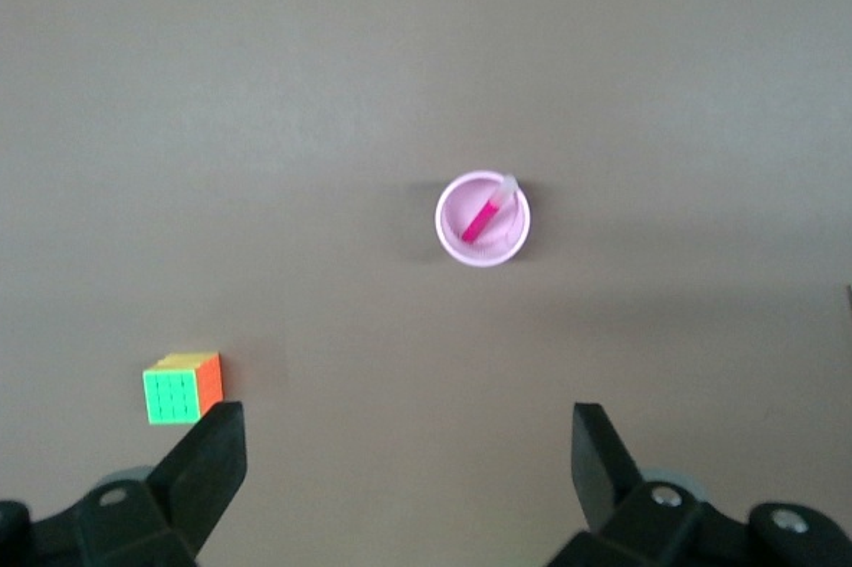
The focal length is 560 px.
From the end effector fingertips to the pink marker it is 15.4 inches.
